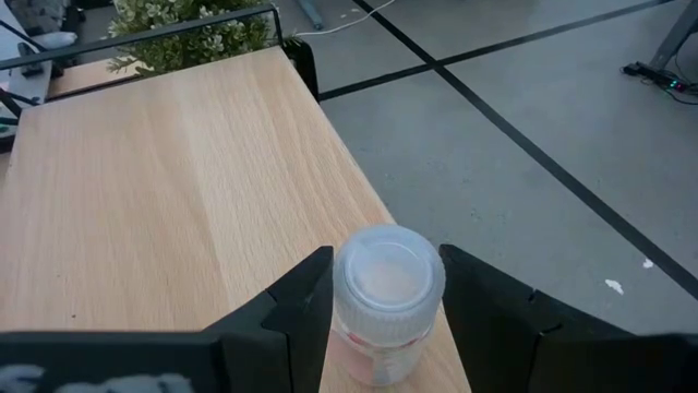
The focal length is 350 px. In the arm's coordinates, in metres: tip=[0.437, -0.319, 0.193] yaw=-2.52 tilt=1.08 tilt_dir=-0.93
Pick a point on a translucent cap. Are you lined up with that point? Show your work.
Translucent cap: pixel (388, 266)
Going straight down, the gripper lands at: (384, 258)
Error right in the picture ≈ 0.000 m
Error up in the picture ≈ -0.005 m
Picture right, in the arm's axes = (cos(yaw), sin(yaw)) = (cos(-2.52), sin(-2.52)) = (-0.813, -0.582)
Picture up, in the arm's axes = (-sin(yaw), cos(yaw)) = (0.582, -0.813)
Move = error right × picture right + error up × picture up = 0.000 × (-0.813, -0.582) + (-0.005) × (0.582, -0.813) = (-0.003, 0.004) m
Target = tip + move = (0.437, -0.319) + (-0.003, 0.004) = (0.434, -0.315) m
Distance to move = √((-0.003)² + 0.004²) = 0.005 m
Lined up (within 0.02 m)? 0.005 < 0.02, so yes
